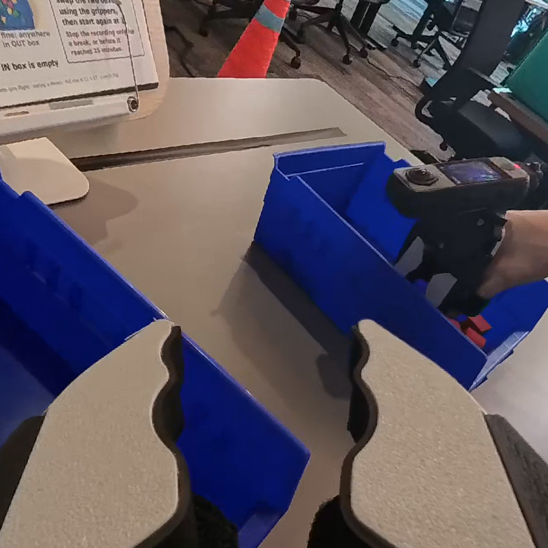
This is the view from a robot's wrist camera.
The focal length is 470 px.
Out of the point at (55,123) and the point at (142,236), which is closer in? The point at (55,123).
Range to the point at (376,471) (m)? Roughly 0.074 meters.
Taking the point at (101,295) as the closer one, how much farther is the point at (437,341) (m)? Roughly 0.110 meters.
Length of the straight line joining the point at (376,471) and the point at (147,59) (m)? Roughly 0.463 meters.
